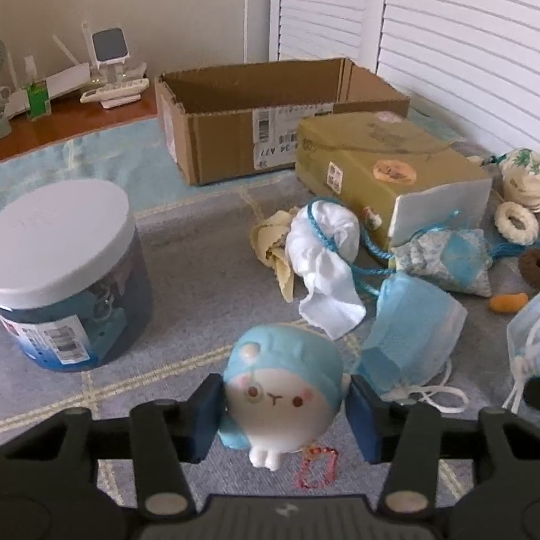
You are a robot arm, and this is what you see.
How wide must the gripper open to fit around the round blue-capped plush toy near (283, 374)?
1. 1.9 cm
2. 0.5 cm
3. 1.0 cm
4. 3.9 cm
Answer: 4
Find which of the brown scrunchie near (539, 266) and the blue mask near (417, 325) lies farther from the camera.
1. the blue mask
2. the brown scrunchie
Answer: 2
